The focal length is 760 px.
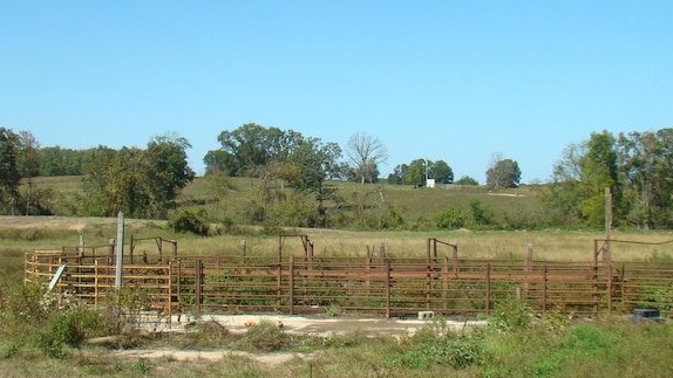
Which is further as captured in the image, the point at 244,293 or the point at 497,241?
the point at 497,241

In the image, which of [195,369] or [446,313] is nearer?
[195,369]

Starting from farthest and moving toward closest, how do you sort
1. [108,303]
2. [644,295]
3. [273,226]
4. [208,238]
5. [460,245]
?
[273,226] → [208,238] → [460,245] → [644,295] → [108,303]

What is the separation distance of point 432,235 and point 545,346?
48.5 m

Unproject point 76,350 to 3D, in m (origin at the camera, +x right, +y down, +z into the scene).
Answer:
(-5.22, 3.25, 15.17)

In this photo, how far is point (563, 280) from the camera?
74.6ft

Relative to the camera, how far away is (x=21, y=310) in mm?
16059

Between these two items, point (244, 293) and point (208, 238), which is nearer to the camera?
point (244, 293)

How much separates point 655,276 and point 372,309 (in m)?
8.70

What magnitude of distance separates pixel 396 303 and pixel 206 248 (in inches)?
698

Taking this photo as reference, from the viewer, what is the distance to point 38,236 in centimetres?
5714

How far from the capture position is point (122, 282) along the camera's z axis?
21.0 meters

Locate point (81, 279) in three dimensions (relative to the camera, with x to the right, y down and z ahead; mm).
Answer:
(-8173, 2894, 24193)

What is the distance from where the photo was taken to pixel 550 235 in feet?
189

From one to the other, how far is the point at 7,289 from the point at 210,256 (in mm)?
9261

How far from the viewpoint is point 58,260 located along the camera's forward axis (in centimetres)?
2469

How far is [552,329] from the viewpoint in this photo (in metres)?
13.3

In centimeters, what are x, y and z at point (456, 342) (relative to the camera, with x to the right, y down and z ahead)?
(216, 276, 1369)

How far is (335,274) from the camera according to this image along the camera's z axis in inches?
926

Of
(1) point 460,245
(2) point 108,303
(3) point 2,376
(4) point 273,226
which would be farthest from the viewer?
(4) point 273,226

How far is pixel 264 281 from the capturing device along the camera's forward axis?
24902 mm

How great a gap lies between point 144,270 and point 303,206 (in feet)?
164

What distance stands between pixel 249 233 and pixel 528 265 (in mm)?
38800
